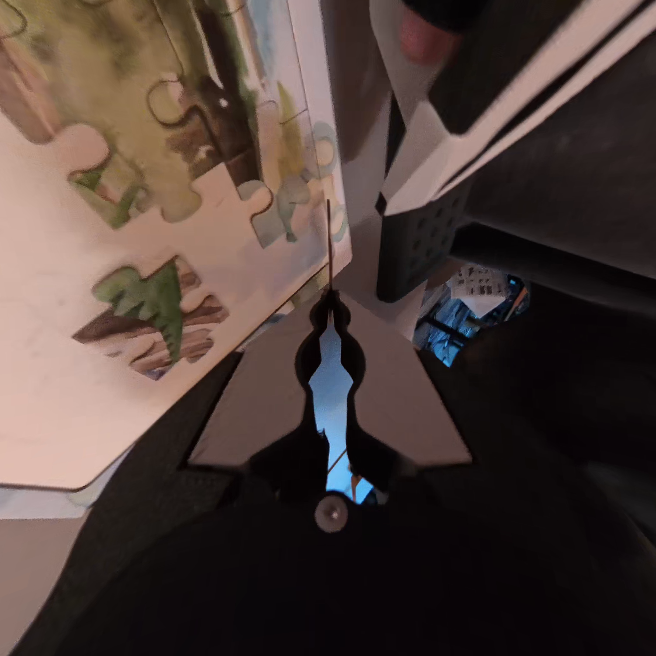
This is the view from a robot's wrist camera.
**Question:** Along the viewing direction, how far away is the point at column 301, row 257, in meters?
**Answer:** Depth: 0.181 m.

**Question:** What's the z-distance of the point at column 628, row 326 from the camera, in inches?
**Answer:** Its depth is about 11.4 in.

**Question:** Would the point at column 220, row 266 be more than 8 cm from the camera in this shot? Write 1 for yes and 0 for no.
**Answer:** 1

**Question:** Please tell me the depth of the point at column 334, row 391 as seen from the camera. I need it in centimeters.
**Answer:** About 34.9 cm from the camera.

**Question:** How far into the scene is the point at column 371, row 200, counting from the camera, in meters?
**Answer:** It's about 0.204 m away.

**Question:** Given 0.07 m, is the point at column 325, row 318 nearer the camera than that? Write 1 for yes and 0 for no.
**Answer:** 0

